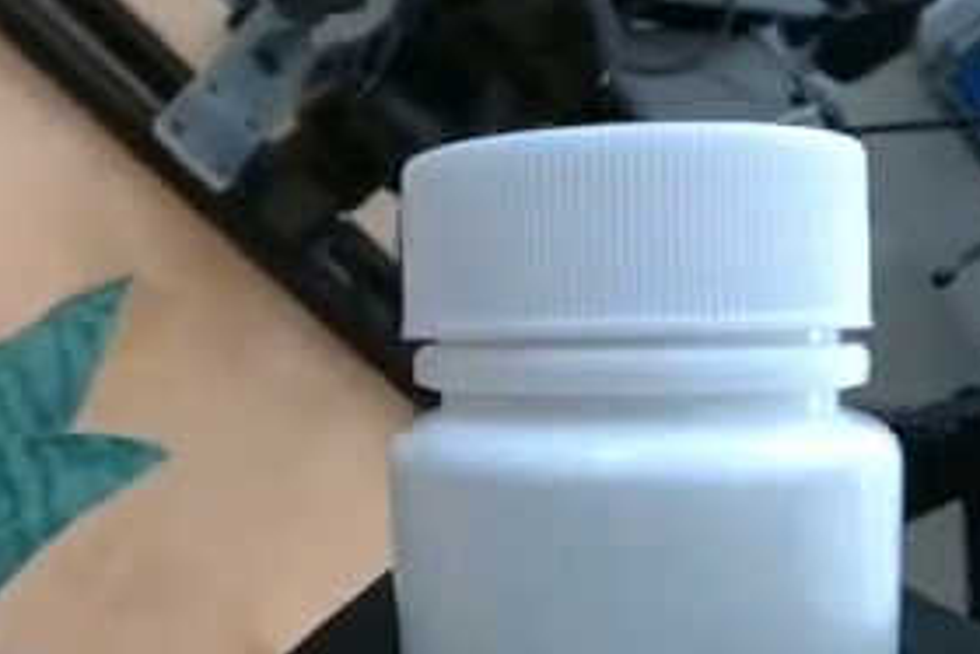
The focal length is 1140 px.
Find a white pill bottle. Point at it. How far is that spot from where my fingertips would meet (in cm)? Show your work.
Where the fingertips would meet: at (611, 601), depth ≈ 11.0 cm
White pill bottle: at (645, 533), depth ≈ 7.5 cm
Forward = object depth - fingertip depth = 7.5 - 11.0 = -3.5 cm
Right of the fingertips ≈ -0.1 cm
Down from the fingertips ≈ -1.0 cm
Distance = √(forward² + right² + down²) = √((-3.5)² + (-0.1)² + (-1.0)²) = 3.6 cm
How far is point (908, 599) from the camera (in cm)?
9.4
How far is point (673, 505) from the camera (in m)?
0.075
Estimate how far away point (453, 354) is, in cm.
8.4
